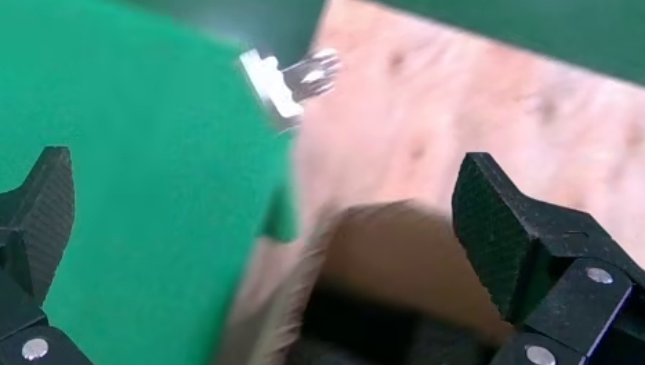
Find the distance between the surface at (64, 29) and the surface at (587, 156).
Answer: about 39.4 cm
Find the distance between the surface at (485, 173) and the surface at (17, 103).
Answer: about 38.1 cm
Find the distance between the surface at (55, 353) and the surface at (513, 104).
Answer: about 42.5 cm
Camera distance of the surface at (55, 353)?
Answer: about 7.9 cm
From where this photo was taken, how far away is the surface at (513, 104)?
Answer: about 45.9 cm
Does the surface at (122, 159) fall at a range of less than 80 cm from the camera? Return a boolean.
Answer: true
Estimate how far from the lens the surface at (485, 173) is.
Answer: about 14.2 cm
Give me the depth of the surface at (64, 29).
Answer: about 42.7 cm
